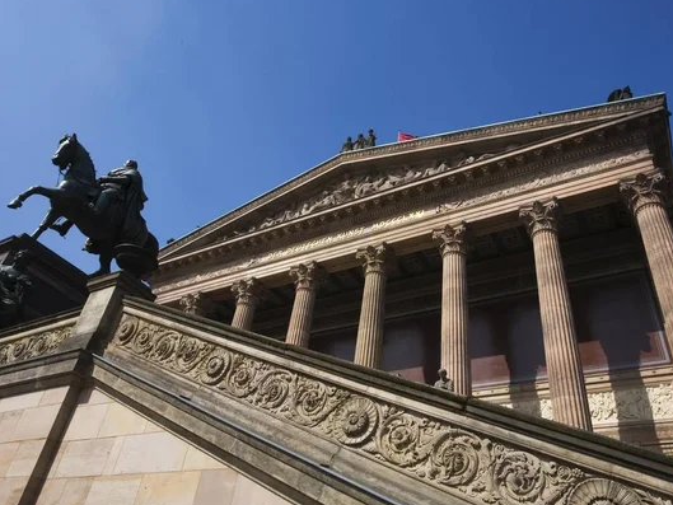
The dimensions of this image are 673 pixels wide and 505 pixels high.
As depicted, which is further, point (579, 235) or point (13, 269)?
point (579, 235)

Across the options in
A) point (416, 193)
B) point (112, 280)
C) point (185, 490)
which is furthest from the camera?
point (416, 193)

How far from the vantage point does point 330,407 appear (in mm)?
5003

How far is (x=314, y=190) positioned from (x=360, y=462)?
21.8 metres

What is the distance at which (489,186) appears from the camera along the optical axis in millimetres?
19714

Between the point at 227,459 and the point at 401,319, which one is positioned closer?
the point at 227,459

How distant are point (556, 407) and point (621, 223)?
34.9 ft

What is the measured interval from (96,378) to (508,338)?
57.8 ft

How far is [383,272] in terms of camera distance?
67.1 feet

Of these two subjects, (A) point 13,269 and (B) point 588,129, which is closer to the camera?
(A) point 13,269

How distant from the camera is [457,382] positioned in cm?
1541

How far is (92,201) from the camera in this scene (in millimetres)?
8885

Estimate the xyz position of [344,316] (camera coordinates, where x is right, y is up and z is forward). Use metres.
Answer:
(0.40, -3.29, 26.17)

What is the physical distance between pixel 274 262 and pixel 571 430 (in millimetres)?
20748

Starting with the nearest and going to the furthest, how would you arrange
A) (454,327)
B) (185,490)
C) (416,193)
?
(185,490) < (454,327) < (416,193)

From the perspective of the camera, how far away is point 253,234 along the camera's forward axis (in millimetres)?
24798

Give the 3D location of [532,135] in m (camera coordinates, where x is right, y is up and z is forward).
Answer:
(7.54, 4.50, 19.50)

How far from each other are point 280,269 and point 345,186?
5.08m

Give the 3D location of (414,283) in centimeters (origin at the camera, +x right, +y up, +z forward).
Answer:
(380, -150, 2481)

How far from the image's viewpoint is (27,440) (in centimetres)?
593

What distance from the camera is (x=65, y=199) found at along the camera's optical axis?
844 centimetres

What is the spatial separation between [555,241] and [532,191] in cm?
237

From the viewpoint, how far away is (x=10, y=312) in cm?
884
